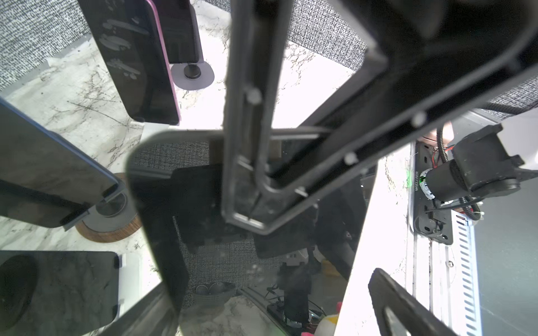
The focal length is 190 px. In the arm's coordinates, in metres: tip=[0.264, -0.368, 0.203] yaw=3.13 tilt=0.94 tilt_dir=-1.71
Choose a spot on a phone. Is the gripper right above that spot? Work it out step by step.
Phone: pixel (124, 25)
Where the gripper would land: (275, 281)
Gap right in the picture: about -0.157 m
Gap up in the picture: about 0.227 m
Picture right, in the arm's axes = (cos(yaw), sin(yaw)) = (cos(3.13), sin(3.13)) = (-1.000, 0.012)
Picture up, in the arm's axes = (-sin(yaw), cos(yaw)) = (-0.012, -1.000)
Move = gap right * picture right + gap up * picture up = -0.157 * (-1.000, 0.012) + 0.227 * (-0.012, -1.000) = (0.154, -0.229) m
Goal = tip + move = (0.264, -0.368) + (0.154, -0.229) = (0.418, -0.597) m
Distance to move = sqrt(0.154^2 + (-0.229)^2) = 0.276 m
Lined up (within 0.02 m)? 0.276 >= 0.02, so no
